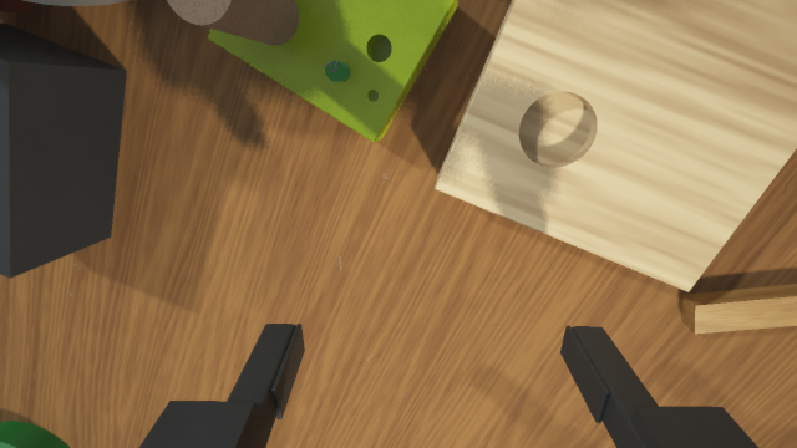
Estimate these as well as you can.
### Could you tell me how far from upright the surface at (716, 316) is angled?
~90°

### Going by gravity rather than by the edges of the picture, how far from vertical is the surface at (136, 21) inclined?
~90°

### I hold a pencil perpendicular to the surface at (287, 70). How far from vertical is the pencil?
~0°

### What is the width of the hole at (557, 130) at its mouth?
~28 mm

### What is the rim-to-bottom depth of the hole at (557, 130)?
~8 mm

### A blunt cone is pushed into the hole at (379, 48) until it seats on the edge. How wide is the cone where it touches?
~10 mm

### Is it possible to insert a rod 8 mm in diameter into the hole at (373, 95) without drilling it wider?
Nope

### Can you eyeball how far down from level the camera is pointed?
~70°

